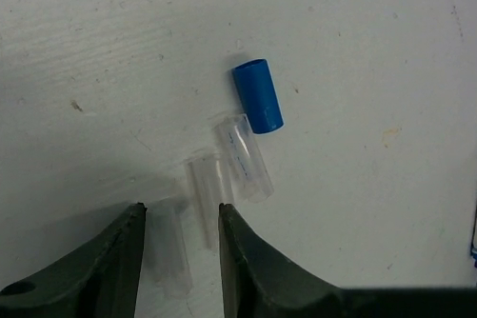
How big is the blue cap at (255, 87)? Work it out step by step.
Real size ≈ 3.2 cm
Endpoints: (248, 62), (267, 132)
Size in the image = √((267 − 248)² + (132 − 62)²) = 73 px
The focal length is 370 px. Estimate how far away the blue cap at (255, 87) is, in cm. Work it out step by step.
Distance = focal length × real size / size in the image = 370 × 3.2 / 73 = 16.2 cm
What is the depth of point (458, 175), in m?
0.274
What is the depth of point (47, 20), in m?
0.127
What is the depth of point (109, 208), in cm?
14.5
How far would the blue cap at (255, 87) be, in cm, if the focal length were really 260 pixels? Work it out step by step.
Distance = focal length × real size / size in the image = 260 × 3.2 / 73 = 11.4 cm
